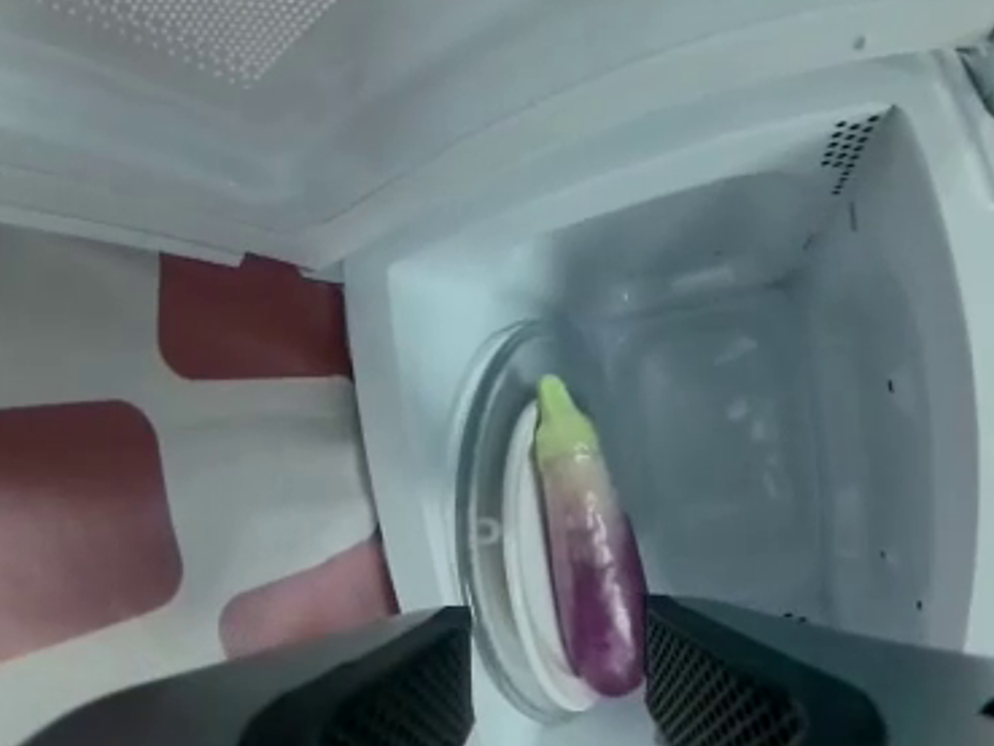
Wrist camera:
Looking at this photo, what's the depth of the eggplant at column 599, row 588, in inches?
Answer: It's about 7.4 inches away.
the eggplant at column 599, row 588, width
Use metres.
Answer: Looks like 0.040 metres.
